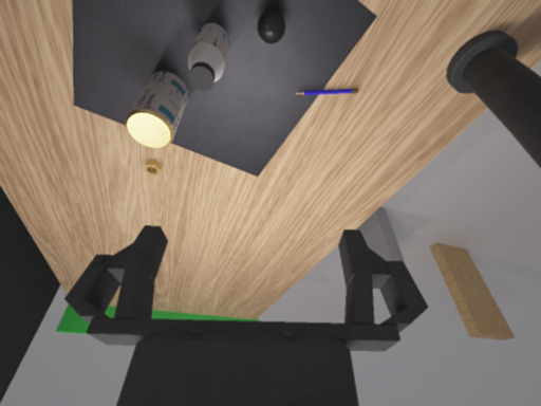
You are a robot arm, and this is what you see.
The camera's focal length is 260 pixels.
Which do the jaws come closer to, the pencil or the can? can
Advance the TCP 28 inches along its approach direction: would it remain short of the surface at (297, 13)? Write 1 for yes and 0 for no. 0
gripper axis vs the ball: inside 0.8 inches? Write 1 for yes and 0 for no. 1
